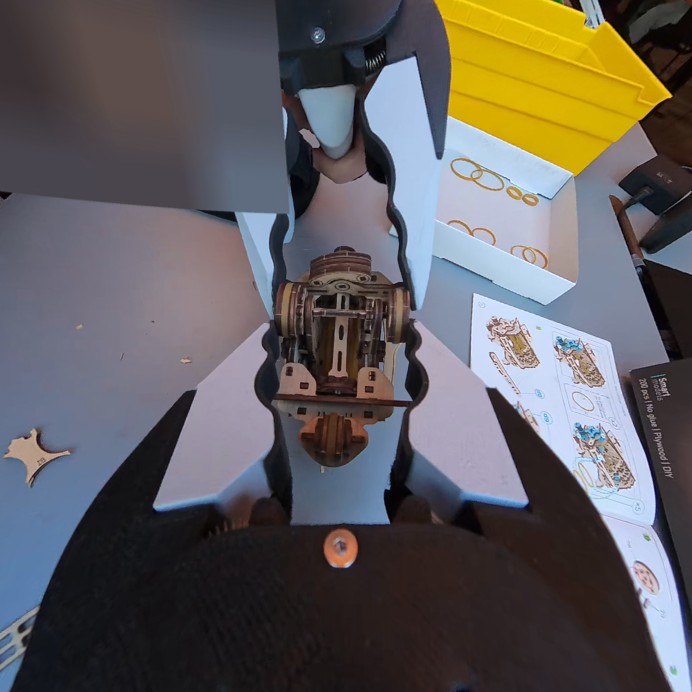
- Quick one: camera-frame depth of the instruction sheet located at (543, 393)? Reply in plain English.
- 23.1 centimetres from the camera.
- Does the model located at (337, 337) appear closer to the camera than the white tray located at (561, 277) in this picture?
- yes
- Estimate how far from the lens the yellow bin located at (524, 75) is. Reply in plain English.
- 30.5 centimetres, roughly.
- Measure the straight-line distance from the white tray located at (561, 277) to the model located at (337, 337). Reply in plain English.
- I get 22.4 centimetres.
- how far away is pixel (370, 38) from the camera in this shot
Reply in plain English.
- The depth is 11.6 centimetres.
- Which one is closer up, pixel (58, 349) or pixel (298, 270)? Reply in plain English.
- I'd say pixel (58, 349).
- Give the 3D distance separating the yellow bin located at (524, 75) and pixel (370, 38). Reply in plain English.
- I'd say 30.5 centimetres.
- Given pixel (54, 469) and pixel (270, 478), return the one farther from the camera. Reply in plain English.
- Pixel (54, 469), by depth.
